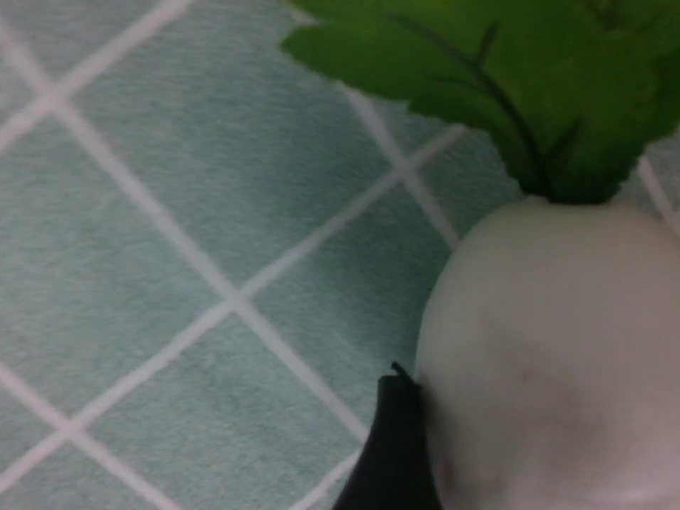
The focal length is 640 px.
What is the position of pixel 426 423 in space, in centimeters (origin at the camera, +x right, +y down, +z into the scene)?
(1.3, 2.6, 9.8)

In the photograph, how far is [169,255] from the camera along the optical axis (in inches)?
4.70

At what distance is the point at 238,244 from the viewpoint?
4.80 inches

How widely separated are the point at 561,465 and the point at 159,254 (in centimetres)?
7.7

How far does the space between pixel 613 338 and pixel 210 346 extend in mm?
75

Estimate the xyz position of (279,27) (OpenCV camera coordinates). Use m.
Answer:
(-0.010, -0.039, 0.111)

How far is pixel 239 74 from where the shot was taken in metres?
0.112

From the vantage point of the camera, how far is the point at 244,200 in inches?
4.70

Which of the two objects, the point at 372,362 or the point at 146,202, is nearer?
the point at 146,202

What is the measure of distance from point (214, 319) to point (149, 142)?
36 millimetres

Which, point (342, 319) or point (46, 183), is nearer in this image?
point (46, 183)

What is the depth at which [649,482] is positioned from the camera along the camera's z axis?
0.083 metres

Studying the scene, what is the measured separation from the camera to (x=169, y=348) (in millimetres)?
126

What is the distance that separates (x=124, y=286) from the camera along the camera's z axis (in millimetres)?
119

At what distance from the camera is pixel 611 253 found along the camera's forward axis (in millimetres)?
94

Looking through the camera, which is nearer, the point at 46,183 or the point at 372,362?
the point at 46,183

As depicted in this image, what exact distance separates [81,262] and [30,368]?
0.023m

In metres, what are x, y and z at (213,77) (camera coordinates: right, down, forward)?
(-0.022, -0.031, 0.111)

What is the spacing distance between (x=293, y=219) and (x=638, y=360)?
6.5 centimetres

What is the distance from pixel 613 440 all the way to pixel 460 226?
5.9cm

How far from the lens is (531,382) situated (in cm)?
8.9
